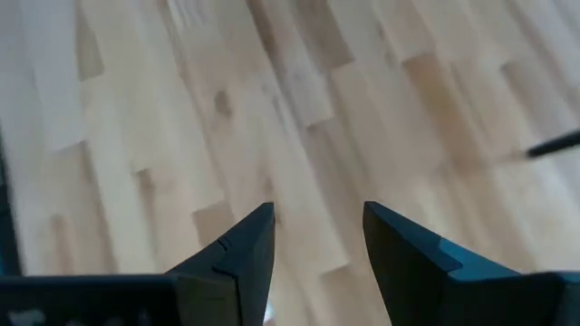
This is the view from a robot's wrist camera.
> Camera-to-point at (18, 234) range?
30.7 cm.
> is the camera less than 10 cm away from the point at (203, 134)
No.
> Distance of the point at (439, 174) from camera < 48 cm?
Yes.
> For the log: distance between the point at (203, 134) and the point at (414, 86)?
23.2 cm.
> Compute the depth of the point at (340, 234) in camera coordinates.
29.0 cm.
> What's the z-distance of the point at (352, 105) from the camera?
31.2 cm.
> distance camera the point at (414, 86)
31.2 cm.
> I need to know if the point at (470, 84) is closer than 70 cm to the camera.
Yes.
